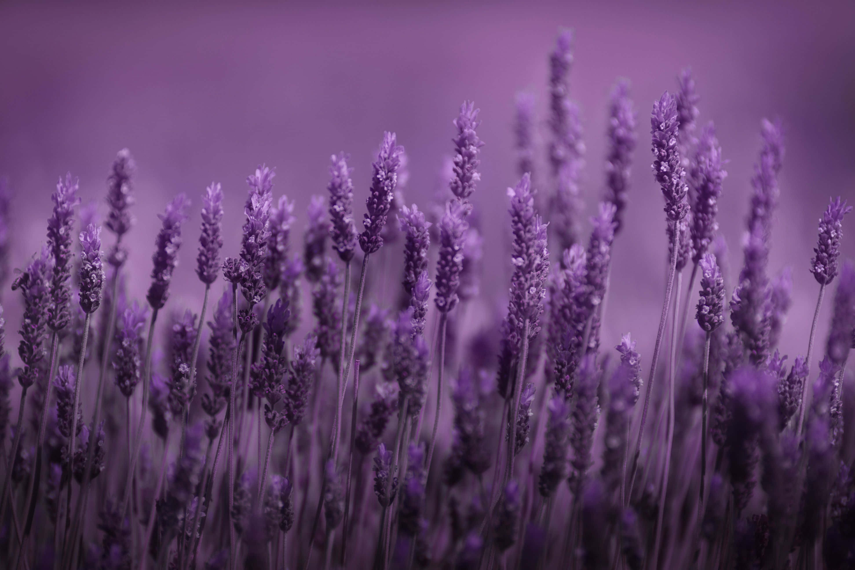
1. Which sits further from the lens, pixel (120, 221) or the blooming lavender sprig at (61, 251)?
Pixel (120, 221)
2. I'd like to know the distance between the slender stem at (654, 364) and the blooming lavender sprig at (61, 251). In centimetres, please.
Approx. 23 centimetres
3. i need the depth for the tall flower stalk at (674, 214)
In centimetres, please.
Approx. 25 centimetres
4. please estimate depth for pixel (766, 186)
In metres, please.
Approx. 0.28 metres
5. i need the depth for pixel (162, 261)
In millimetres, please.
Approx. 264 millimetres
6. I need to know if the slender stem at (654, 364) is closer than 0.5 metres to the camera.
Yes
